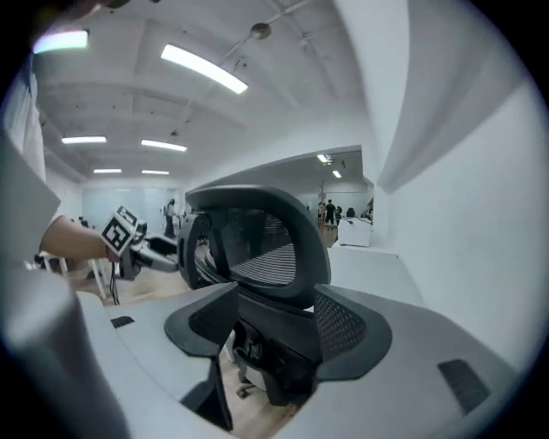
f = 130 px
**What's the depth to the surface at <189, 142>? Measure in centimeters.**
327.3 centimeters

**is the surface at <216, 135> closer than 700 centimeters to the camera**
yes

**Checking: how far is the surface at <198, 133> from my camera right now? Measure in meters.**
2.908 meters

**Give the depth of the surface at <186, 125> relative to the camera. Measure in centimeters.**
250.5 centimeters

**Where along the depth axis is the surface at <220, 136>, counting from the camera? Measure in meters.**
3.221 meters

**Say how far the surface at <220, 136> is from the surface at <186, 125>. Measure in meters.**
0.999 meters

